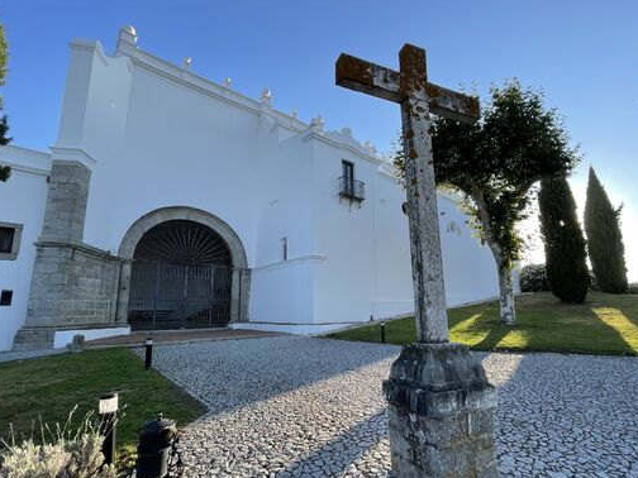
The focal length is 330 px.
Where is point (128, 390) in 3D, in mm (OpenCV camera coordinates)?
(-2945, 2373, 5295)

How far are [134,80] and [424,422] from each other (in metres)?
17.5

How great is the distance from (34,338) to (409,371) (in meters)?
12.3

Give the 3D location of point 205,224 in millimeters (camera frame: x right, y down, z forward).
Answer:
(-5129, -639, 15730)

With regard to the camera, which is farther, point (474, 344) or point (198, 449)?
point (474, 344)

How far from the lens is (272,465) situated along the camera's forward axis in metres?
2.82

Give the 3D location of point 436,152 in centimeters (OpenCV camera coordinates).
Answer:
(399, -290, 1098)

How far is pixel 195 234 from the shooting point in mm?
15687

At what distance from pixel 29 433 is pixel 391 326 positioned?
10407 mm

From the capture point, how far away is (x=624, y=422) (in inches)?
125

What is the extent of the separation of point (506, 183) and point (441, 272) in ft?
33.8

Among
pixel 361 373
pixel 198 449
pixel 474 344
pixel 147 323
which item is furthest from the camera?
pixel 147 323

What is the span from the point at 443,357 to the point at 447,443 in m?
0.56

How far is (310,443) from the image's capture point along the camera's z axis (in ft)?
10.5

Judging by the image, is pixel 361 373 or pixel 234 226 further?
pixel 234 226

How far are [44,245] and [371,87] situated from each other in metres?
12.2

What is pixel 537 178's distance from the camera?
10.7m

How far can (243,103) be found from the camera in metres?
18.2

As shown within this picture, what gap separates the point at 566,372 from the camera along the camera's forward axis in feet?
17.1

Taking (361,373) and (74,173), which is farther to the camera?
(74,173)

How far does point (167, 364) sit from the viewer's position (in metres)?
7.38

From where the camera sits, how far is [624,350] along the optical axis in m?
6.17

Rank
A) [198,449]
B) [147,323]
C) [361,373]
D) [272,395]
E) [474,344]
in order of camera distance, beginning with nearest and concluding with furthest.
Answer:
1. [198,449]
2. [272,395]
3. [361,373]
4. [474,344]
5. [147,323]
